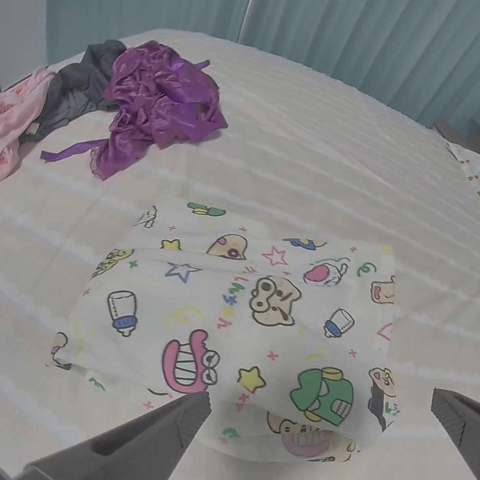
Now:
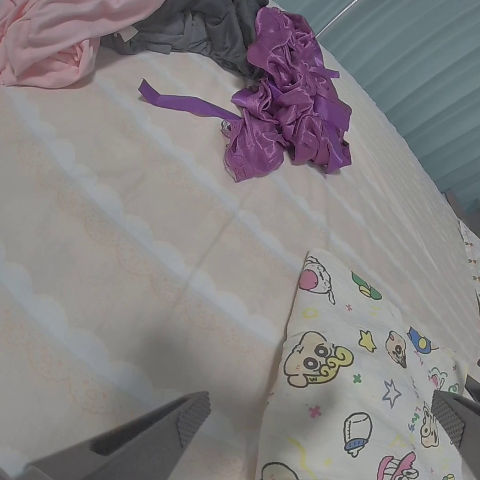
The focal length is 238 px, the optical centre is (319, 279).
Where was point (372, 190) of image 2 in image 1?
[269, 137]
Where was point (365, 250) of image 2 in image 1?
[240, 186]
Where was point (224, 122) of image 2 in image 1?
[95, 148]
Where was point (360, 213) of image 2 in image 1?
[240, 159]
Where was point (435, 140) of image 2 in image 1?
[397, 76]
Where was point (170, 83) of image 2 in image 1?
[64, 143]
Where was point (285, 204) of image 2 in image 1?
[144, 178]
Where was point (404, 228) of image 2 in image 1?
[323, 157]
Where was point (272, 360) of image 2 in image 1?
hidden
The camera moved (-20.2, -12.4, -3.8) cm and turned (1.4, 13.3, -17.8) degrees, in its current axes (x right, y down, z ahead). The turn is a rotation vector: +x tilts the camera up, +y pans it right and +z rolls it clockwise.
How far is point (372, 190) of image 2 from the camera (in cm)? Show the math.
In image 1: (269, 137)
Lens distortion: too large to triangulate
Estimated depth ≈ 43.1 cm
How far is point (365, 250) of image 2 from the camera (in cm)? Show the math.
In image 1: (240, 186)
Lens distortion: too large to triangulate
Estimated depth ≈ 32.8 cm
